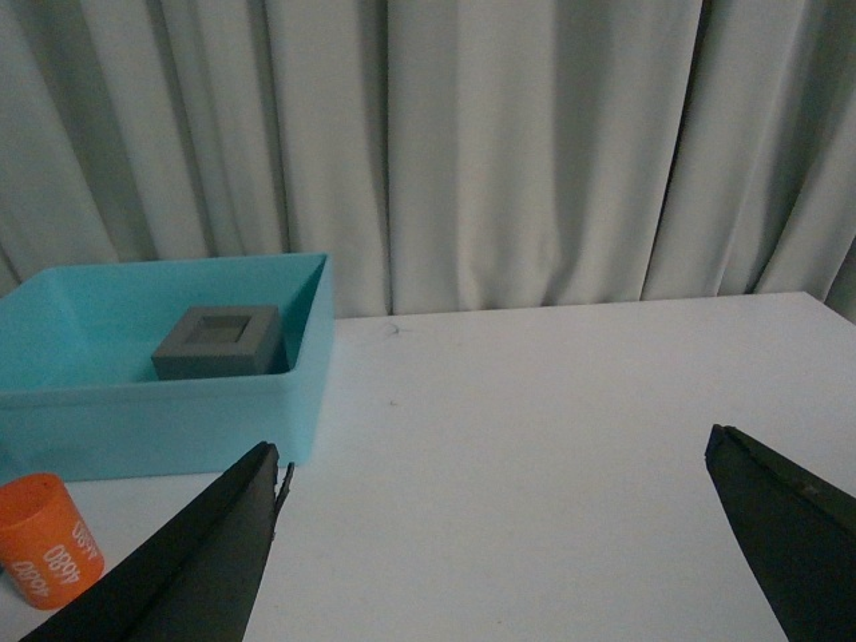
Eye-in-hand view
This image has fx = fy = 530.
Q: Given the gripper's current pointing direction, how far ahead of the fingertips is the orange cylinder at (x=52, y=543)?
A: About 14.2 centimeters along the axis.
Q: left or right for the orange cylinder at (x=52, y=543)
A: Confirmed: left.
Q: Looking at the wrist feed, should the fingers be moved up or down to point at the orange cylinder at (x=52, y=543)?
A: Should be down.
